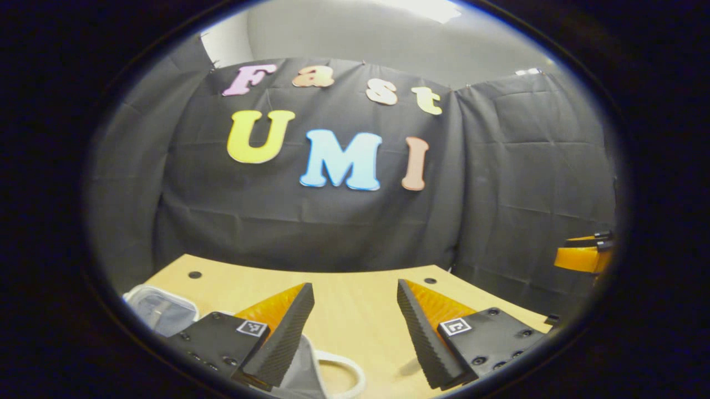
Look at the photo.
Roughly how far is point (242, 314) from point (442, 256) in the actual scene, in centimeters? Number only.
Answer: 96.7
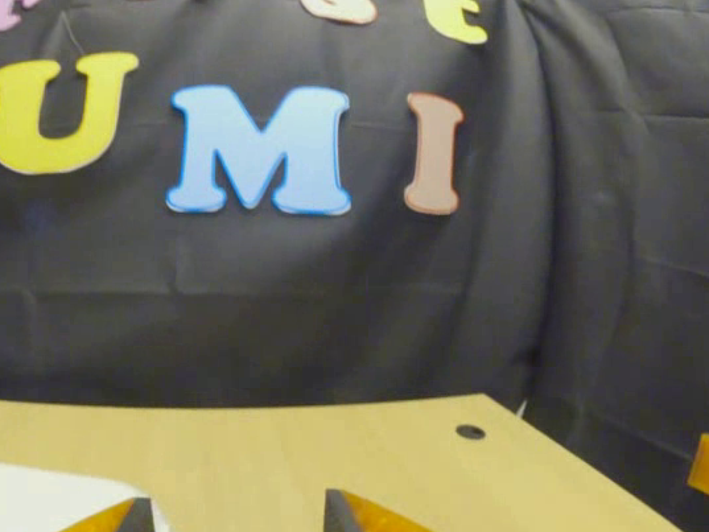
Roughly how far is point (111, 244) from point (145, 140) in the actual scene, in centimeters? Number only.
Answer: 27.0
